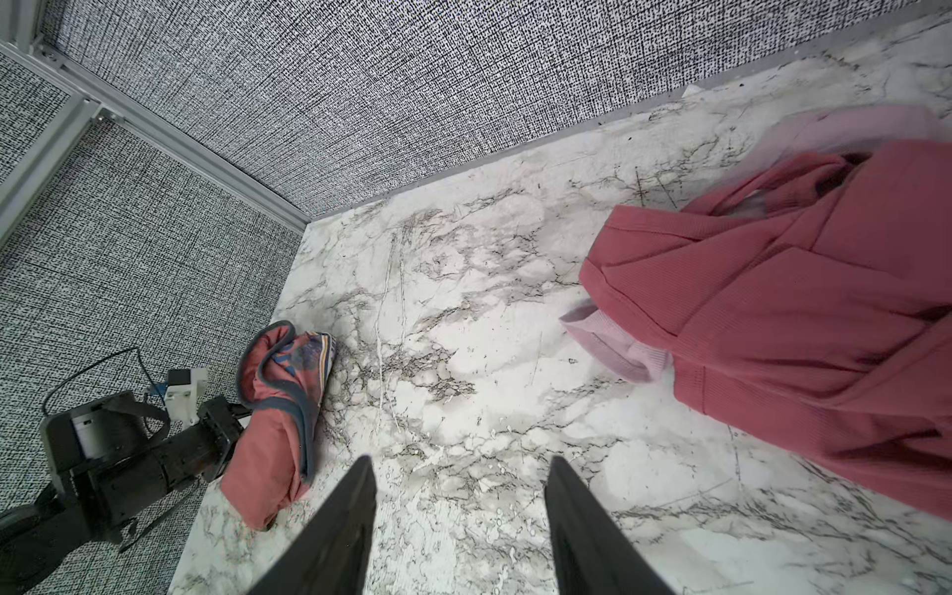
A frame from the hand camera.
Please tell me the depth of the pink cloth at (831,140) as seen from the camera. 25.8 cm
